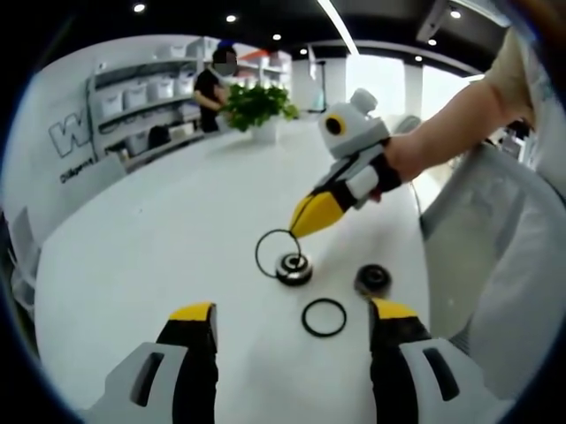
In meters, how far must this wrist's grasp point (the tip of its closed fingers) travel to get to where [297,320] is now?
0.067

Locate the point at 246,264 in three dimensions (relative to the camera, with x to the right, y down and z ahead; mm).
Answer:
(-56, 59, 231)

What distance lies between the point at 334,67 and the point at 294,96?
4.831ft

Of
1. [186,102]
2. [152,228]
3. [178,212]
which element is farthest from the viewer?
[186,102]

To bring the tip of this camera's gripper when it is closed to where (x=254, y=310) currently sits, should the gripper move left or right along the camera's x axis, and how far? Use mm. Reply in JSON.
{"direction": "left", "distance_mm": 41}

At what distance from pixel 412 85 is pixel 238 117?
17.357 ft

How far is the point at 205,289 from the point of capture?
0.651 ft

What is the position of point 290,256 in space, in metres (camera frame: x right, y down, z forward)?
(0.001, 0.044, 0.214)

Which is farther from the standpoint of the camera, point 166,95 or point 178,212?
point 166,95

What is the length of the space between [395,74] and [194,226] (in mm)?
5686

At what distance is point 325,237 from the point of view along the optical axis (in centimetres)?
26.9

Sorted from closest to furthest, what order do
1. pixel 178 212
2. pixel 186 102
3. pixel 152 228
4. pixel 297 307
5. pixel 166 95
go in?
pixel 297 307 → pixel 152 228 → pixel 178 212 → pixel 166 95 → pixel 186 102

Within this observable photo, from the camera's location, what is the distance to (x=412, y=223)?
0.281 meters

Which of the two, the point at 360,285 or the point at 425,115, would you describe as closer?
the point at 360,285

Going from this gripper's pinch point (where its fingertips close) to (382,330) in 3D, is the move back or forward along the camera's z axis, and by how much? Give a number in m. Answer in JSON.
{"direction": "back", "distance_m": 0.044}

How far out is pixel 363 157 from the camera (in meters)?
0.185

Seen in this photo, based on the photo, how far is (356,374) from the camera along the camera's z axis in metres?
0.114

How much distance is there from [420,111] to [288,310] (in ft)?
18.685

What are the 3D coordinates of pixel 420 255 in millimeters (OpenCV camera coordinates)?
(187, 54, 221)

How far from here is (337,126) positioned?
0.199 metres

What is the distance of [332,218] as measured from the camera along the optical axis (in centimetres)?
16.7

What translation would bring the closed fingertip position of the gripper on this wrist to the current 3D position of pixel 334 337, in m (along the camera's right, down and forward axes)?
(0.038, 0.054, 0.033)

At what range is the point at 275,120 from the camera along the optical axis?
2.526 ft

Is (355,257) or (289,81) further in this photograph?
(289,81)

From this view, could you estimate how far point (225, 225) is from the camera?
0.995ft

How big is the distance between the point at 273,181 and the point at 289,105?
53.4 cm

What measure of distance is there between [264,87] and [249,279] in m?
0.809
